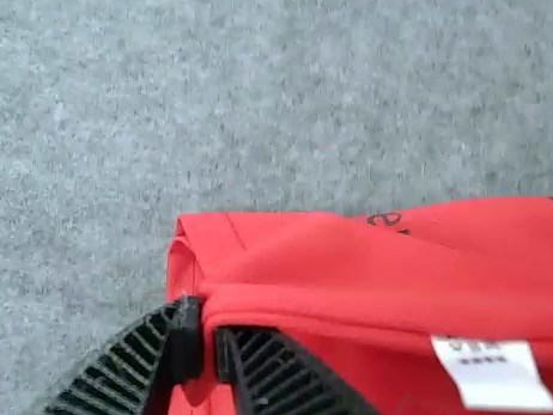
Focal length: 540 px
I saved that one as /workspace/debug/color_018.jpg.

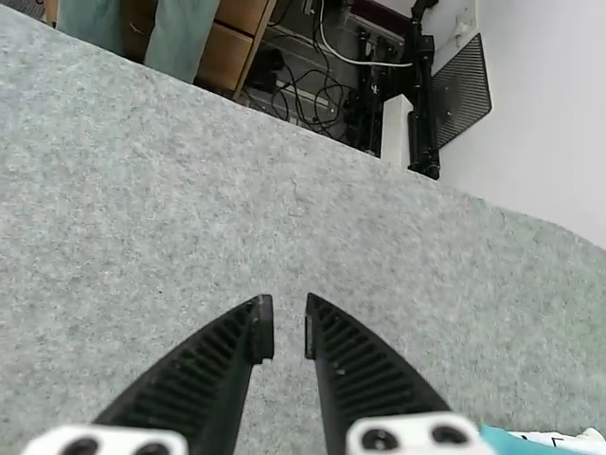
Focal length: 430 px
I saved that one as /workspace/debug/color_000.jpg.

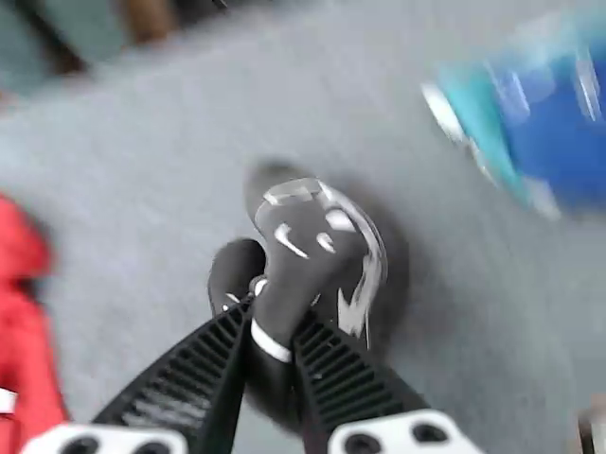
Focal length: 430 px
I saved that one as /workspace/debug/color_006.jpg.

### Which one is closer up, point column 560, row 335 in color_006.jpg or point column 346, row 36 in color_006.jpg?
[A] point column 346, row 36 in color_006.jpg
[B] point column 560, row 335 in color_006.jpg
B

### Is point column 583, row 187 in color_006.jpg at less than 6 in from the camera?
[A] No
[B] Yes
A

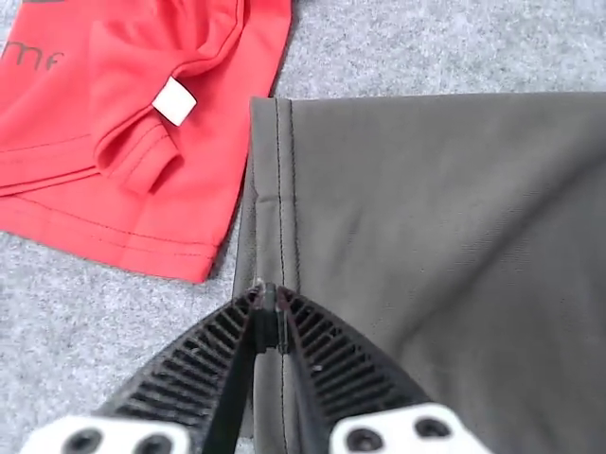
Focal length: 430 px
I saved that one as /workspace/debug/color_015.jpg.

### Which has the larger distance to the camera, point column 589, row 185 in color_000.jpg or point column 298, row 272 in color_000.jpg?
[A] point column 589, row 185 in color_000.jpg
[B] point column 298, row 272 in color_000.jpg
A

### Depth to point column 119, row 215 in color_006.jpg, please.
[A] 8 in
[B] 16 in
B

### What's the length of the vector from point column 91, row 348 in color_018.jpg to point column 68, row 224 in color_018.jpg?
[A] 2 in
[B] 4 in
A

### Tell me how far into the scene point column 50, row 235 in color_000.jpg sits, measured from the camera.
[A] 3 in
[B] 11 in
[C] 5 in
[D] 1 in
B

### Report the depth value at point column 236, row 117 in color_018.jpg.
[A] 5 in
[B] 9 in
B

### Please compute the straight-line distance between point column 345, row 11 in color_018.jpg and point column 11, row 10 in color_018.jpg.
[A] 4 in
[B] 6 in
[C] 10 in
B

